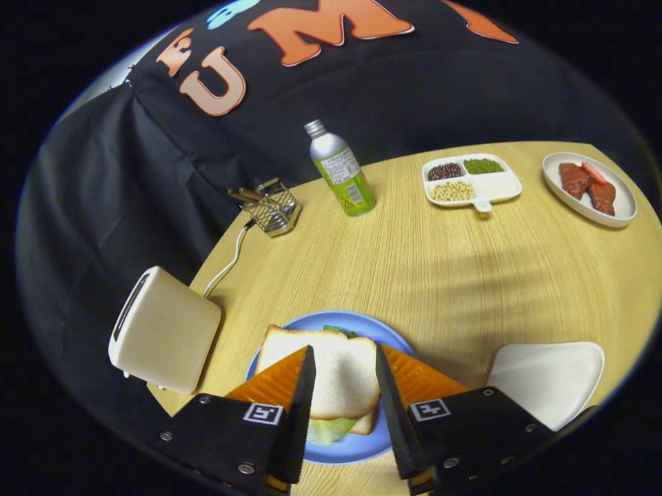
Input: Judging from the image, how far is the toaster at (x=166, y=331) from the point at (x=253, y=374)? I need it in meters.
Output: Around 0.17 meters.
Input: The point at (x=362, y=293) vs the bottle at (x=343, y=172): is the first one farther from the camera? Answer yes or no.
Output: No.
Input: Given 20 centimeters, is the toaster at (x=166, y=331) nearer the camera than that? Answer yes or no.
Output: No.
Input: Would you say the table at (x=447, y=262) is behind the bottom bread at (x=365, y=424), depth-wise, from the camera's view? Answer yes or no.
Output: Yes.
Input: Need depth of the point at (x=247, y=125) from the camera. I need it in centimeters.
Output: Depth: 64 centimeters.
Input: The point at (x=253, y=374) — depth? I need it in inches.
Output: 8 inches.
